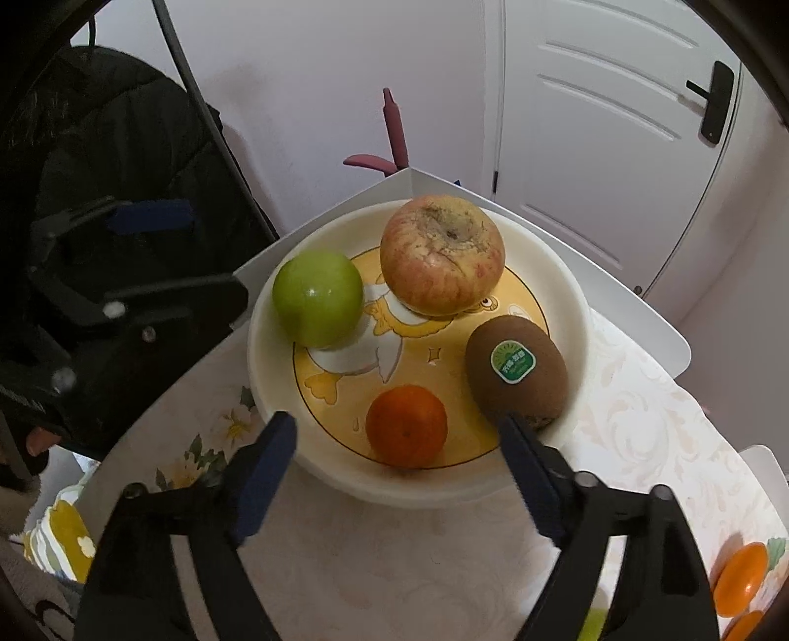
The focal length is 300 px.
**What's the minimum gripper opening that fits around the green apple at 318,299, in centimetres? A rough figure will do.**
5

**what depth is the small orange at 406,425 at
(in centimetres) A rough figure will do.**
13

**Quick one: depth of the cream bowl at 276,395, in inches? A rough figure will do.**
6

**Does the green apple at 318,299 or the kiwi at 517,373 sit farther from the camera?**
green apple

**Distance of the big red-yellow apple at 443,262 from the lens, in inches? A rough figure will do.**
6

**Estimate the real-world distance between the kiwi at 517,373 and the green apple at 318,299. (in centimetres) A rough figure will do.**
11

